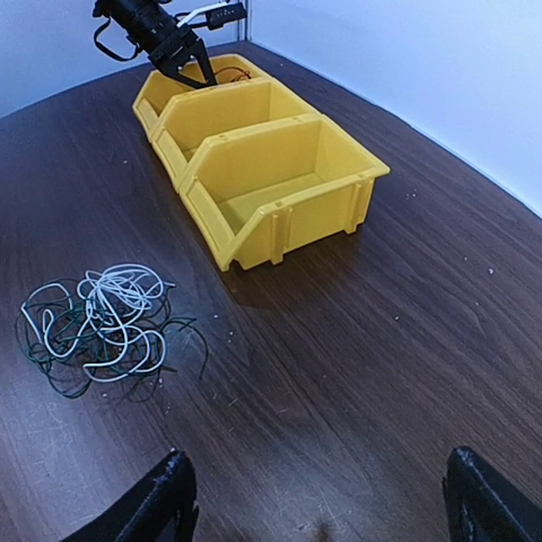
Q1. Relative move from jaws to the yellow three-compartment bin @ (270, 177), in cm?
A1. left 5.5 cm, up 1.0 cm and forward 37.6 cm

